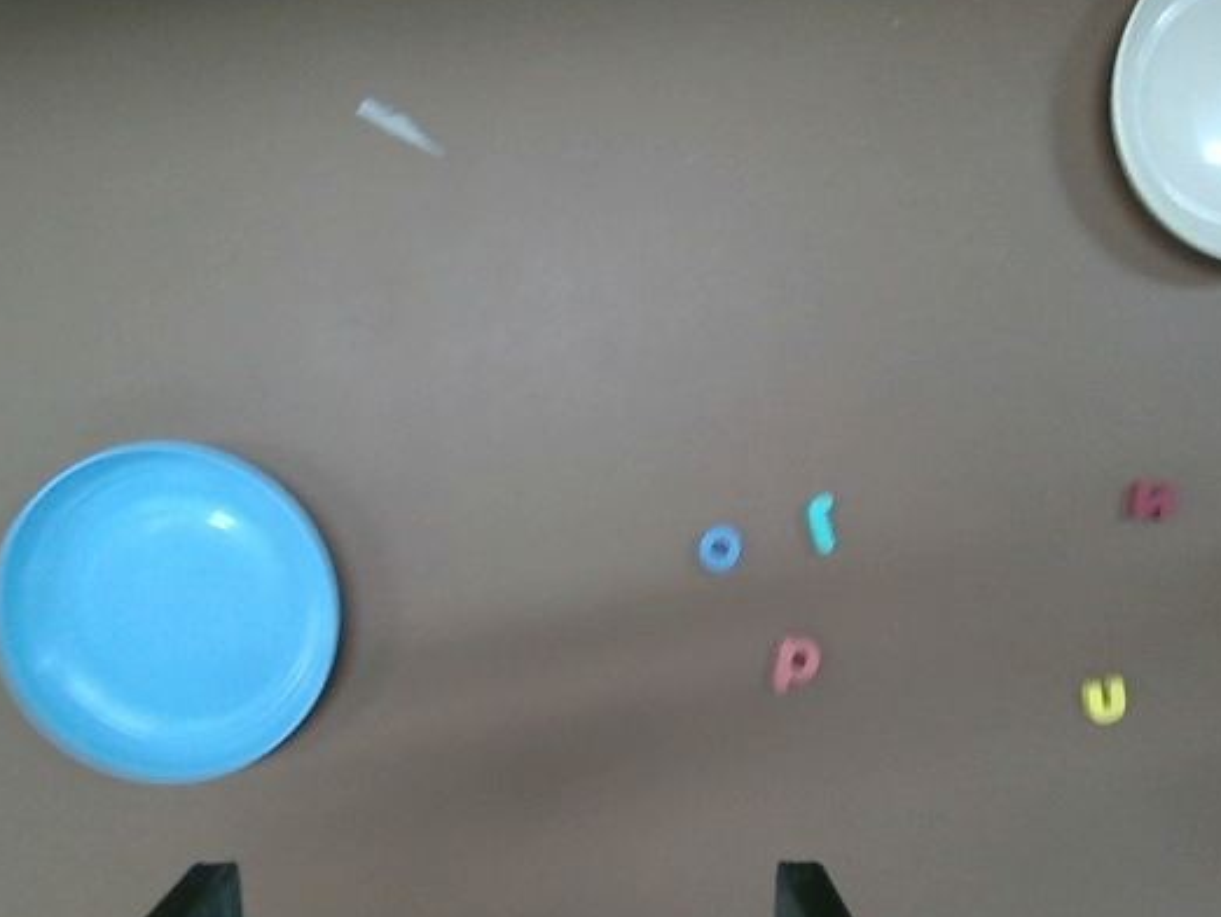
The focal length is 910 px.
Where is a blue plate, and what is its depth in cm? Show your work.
Location: (164, 585)
Edge pixels: (43, 490), (286, 733)
Size in pixels = sqrt((286 - 43)**2 + (733 - 490)**2) = 344 px
Physical size ~ 19.6 cm
Depth = focal length * physical size / size in pixels = 910 * 19.6 / 344 = 51.8 cm
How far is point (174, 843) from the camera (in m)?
0.56
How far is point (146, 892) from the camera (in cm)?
56.1
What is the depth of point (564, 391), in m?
0.54
